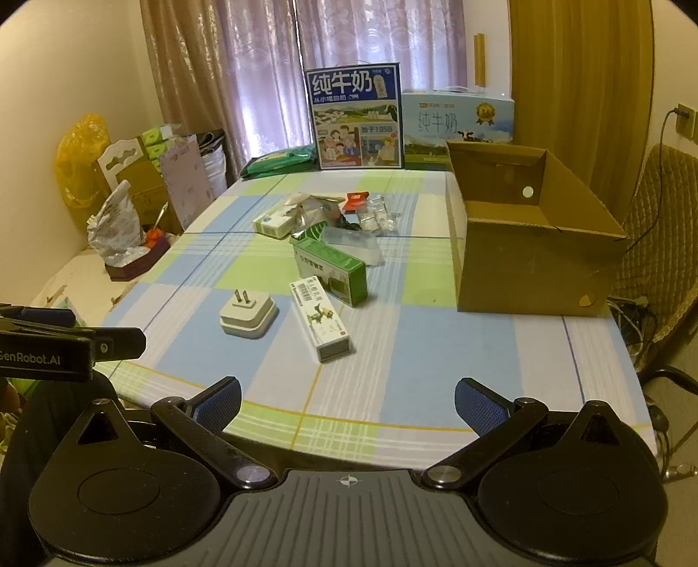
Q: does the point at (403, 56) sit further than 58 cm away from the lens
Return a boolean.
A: true
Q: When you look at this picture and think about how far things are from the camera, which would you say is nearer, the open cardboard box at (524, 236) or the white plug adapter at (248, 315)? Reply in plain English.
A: In the depth comparison of the open cardboard box at (524, 236) and the white plug adapter at (248, 315), the closer one is the open cardboard box.
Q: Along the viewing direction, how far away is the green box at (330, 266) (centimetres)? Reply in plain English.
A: The range from the camera to the green box at (330, 266) is 41.0 cm.
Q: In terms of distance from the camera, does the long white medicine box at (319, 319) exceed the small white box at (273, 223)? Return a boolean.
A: false
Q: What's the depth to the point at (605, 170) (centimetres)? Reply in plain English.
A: The point at (605, 170) lies at roughly 72.3 cm from the camera.
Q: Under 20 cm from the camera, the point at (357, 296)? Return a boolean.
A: false
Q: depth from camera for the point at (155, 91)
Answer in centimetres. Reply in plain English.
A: In camera coordinates, the point at (155, 91) has a depth of 150.9 cm.
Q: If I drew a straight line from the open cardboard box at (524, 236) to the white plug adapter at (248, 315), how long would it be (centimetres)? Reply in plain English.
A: In the real scene, the open cardboard box at (524, 236) and the white plug adapter at (248, 315) are separated by 33.2 cm, point to point.
